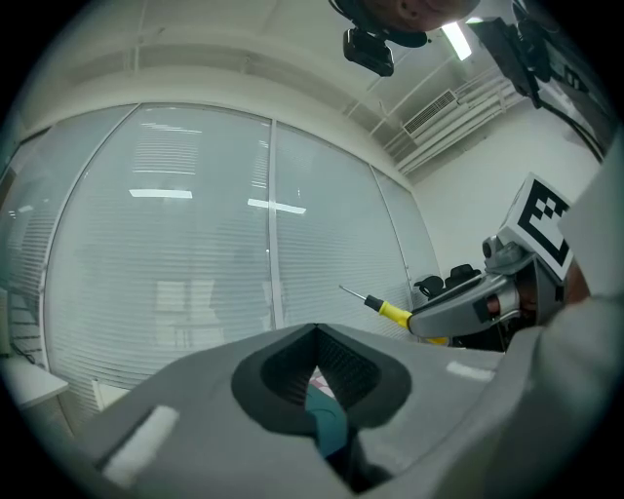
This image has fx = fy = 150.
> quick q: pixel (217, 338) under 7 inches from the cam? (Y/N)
N
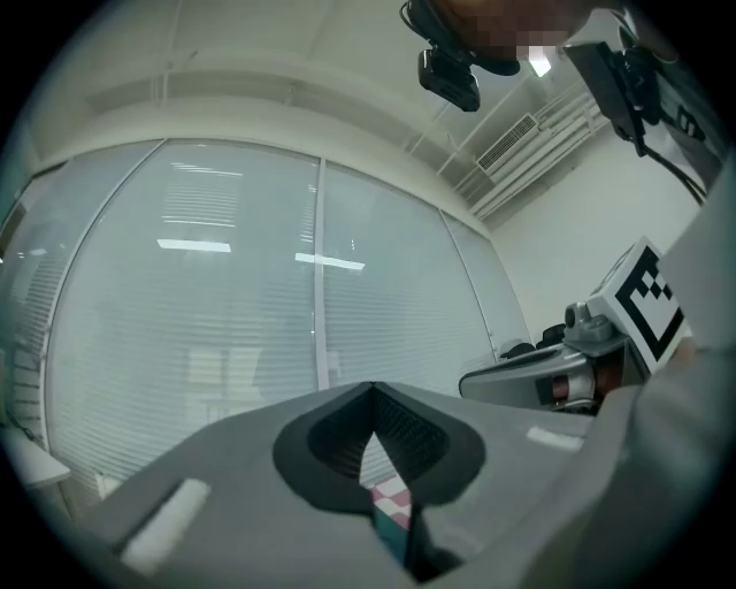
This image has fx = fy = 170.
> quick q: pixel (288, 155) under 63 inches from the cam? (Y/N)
Y
